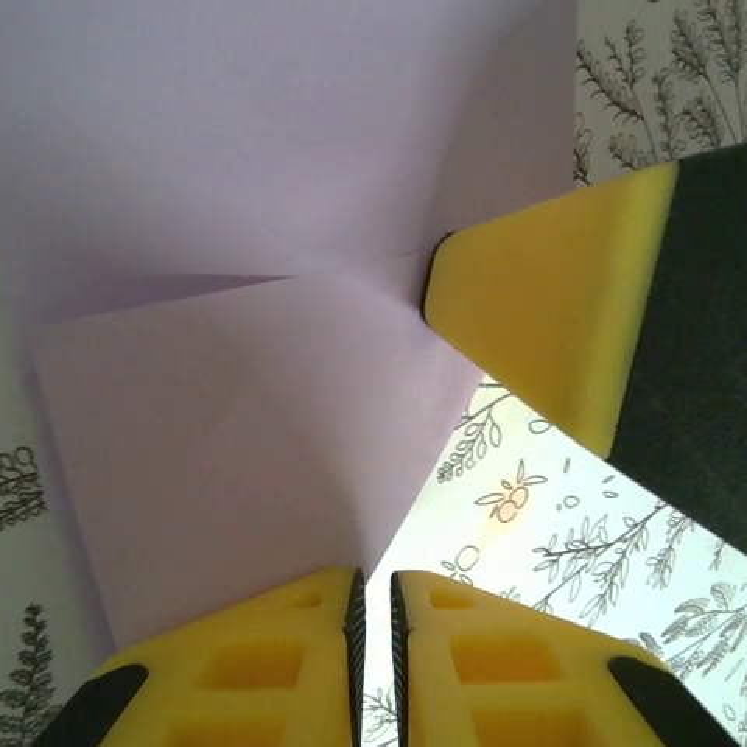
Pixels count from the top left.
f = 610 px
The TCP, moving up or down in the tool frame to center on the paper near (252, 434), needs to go 1.0 inches up.
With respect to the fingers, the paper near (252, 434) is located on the left.
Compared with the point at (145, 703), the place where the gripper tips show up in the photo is higher.
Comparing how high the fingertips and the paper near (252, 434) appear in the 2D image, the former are lower.
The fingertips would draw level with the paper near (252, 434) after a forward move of 0.3 inches.
